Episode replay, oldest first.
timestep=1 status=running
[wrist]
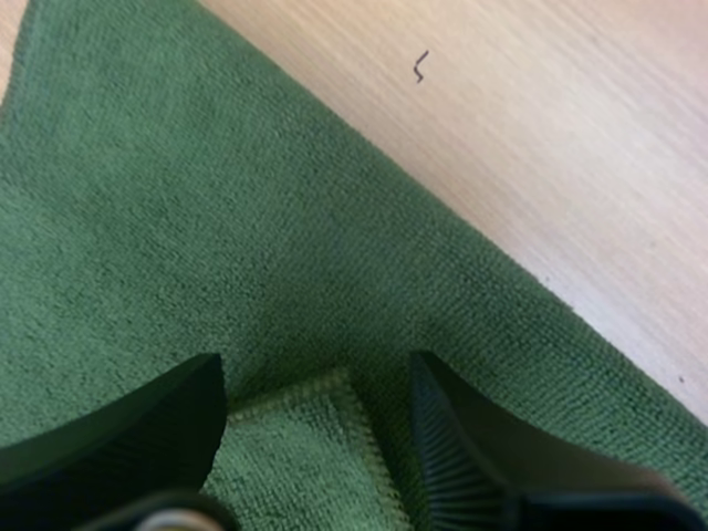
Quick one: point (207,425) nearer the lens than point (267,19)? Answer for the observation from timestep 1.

Yes

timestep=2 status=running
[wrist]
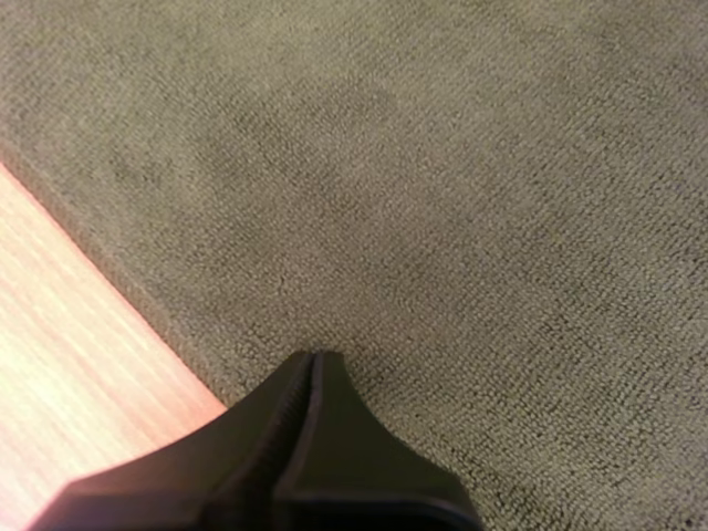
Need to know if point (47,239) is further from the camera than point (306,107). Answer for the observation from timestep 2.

No

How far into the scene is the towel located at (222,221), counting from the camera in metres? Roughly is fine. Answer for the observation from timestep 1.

Estimated at 0.13 m.

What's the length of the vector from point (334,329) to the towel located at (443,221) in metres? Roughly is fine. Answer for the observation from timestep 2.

My estimate is 0.06 m.

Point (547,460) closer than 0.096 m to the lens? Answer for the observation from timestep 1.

Yes

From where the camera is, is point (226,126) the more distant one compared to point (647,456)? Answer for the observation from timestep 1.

Yes

